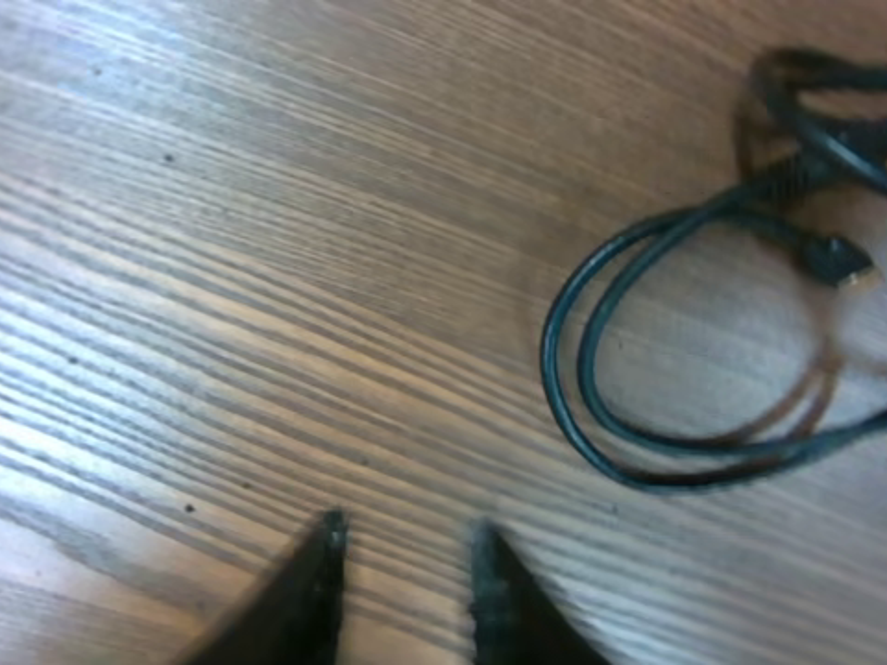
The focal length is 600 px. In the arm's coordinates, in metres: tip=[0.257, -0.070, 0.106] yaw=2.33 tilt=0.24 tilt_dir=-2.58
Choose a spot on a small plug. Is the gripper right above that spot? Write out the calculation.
Small plug: pixel (838, 261)
Where the gripper would land: (395, 356)
Offset right in the image: about 0.155 m
Offset up in the image: about 0.034 m
Image right, in the arm's axes = (cos(yaw), sin(yaw)) = (cos(2.33), sin(2.33)) = (-0.688, 0.725)
Image up, in the arm's axes = (-sin(yaw), cos(yaw)) = (-0.725, -0.688)
Move = offset right * image right + offset up * image up = 0.155 * (-0.688, 0.725) + 0.034 * (-0.725, -0.688) = (-0.131, 0.089) m
New position = tip + move = (0.257, -0.070) + (-0.131, 0.089) = (0.126, 0.019) m
Length of the move = sqrt((-0.131)^2 + 0.089^2) = 0.158 m
Lined up (within 0.02 m)? 0.158 >= 0.02, so no
